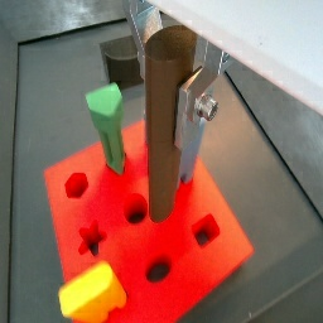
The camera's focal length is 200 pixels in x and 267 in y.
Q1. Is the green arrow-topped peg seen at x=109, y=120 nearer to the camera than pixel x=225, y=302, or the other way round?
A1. Closer: the green arrow-topped peg seen at x=109, y=120

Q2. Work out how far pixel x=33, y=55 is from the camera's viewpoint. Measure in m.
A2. About 0.52 m.

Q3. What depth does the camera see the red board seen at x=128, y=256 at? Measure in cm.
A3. Roughly 26 cm from the viewpoint.

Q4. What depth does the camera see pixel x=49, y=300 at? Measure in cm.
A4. Approximately 28 cm.

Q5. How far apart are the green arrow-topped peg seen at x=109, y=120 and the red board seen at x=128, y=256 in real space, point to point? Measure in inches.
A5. ~5 in

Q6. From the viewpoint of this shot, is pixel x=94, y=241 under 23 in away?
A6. yes

